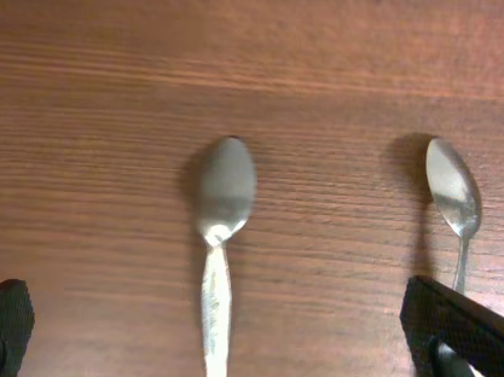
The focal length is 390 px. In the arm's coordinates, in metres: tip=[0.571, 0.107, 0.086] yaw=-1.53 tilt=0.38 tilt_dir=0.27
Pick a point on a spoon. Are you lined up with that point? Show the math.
Spoon: at (227, 181)
Spot straight below the gripper: (234, 221)
Gap right in the image ≈ -0.003 m
Gap up in the image ≈ 0.017 m
Image right, in the arm's axes = (cos(yaw), sin(yaw)) = (cos(-1.53), sin(-1.53)) = (0.041, -0.999)
Image up, in the arm's axes = (-sin(yaw), cos(yaw)) = (0.999, 0.041)
Move = gap right · image right + gap up · image up = -0.003 · (0.041, -0.999) + 0.017 · (0.999, 0.041) = (0.017, 0.004) m
Target = tip + move = (0.571, 0.107) + (0.017, 0.004) = (0.588, 0.111) m
Length of the move = √(0.017² + 0.004²) = 0.017 m
Lined up (within 0.02 m)? 0.017 < 0.02, so yes
